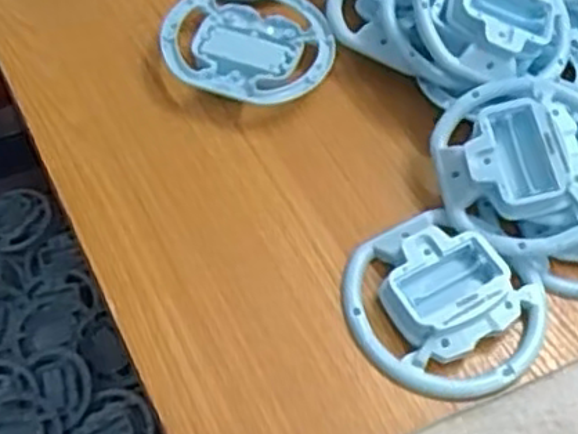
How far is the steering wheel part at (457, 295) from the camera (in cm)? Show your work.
Edges: (341, 305), (547, 305)
Actual size ≈ 10.5 cm
Size in the image = 547 - 341 = 206 px
Focal length ≈ 840 px
Depth = focal length × actual size / size in the image = 840 × 10.5 / 206 = 42.8 cm
